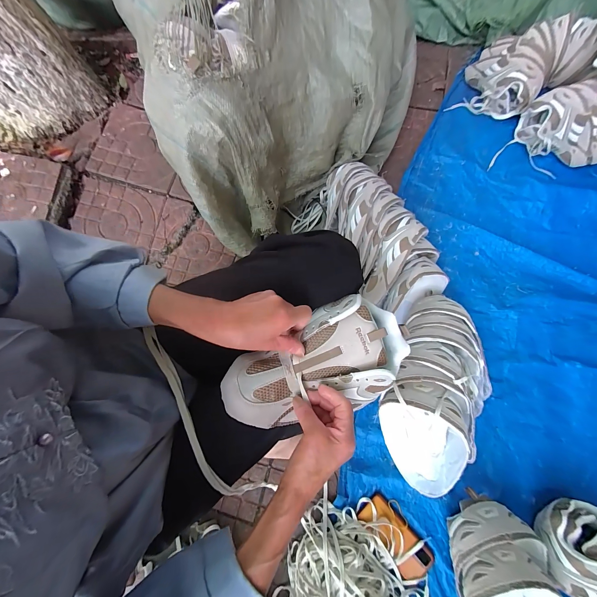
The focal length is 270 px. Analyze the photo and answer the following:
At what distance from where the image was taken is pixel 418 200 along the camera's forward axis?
79.2cm

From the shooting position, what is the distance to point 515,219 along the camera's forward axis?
78.0cm

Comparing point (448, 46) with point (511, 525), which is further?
point (448, 46)

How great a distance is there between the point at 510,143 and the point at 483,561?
1.066 m

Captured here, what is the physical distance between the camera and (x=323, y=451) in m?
0.277

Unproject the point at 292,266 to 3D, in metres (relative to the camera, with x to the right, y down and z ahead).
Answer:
(-0.008, -0.041, 0.349)

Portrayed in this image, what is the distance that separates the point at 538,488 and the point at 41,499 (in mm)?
864

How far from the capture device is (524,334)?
2.280 feet

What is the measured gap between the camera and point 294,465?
0.276 metres

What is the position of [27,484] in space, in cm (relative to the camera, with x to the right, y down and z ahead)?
(-19.0, 13.0, 18.9)

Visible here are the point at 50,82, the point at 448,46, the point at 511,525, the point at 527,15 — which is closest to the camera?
the point at 511,525

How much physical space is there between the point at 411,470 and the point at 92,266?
27.89 inches

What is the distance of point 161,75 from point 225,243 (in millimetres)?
327

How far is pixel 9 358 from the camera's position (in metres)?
0.205

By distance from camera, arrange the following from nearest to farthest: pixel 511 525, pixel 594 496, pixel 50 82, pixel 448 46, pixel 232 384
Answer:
1. pixel 232 384
2. pixel 511 525
3. pixel 594 496
4. pixel 50 82
5. pixel 448 46

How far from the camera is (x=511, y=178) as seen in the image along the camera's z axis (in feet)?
2.634

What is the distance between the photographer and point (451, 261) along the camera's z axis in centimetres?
75.2

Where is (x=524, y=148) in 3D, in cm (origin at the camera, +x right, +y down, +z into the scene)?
(69.3, -46.0, 82.7)

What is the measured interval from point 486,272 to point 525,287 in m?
0.100

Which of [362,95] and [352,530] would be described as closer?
[352,530]

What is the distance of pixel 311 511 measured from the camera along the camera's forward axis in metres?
0.589

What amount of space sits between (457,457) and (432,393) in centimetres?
13.9

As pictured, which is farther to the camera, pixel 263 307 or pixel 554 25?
pixel 554 25
